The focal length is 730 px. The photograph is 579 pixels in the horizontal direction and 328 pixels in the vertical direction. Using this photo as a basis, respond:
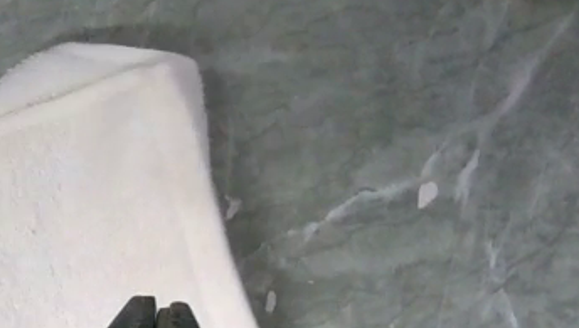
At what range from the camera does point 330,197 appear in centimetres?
29.4

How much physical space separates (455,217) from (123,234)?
0.132 m

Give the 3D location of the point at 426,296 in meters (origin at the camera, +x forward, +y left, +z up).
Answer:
(0.301, -0.054, -0.054)

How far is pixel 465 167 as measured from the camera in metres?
0.304

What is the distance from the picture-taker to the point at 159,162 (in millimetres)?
282

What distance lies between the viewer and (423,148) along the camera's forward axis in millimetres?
301

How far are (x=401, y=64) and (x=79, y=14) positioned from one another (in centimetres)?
12.7

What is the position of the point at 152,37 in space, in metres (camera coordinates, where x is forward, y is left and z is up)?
(0.282, 0.054, 0.048)

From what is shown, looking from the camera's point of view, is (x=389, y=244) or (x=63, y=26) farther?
(x=389, y=244)

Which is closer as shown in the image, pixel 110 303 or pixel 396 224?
pixel 110 303

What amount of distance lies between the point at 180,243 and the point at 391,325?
0.091 m

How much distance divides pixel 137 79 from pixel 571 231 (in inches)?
7.27

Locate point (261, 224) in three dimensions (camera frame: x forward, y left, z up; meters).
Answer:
(0.289, 0.012, -0.024)

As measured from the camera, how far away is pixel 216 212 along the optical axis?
285 millimetres

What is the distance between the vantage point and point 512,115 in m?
0.308

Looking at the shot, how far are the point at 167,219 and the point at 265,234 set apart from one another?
39mm

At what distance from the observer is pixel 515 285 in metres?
0.307

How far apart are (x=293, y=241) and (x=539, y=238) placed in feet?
0.328

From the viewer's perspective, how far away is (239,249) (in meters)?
0.287

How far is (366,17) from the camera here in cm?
29.7

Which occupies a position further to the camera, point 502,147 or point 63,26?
point 502,147
